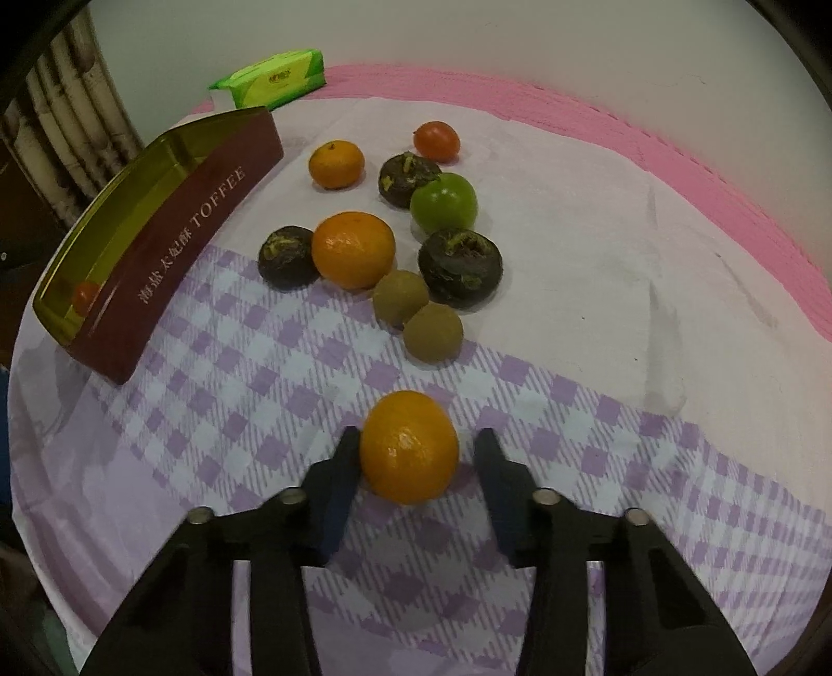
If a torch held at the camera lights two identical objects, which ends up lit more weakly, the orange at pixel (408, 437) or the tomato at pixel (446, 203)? the tomato
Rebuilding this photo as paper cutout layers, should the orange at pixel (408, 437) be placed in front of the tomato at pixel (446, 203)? yes
